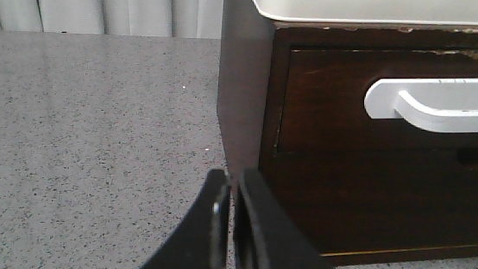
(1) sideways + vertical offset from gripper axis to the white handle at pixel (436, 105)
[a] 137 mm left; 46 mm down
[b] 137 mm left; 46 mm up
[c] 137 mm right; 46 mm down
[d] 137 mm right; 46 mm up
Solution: [c] 137 mm right; 46 mm down
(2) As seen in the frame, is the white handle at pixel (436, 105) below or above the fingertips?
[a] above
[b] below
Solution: [a] above
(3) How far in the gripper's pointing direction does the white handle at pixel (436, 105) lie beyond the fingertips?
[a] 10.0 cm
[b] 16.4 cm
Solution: [b] 16.4 cm
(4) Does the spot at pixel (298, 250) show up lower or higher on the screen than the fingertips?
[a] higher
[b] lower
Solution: [b] lower
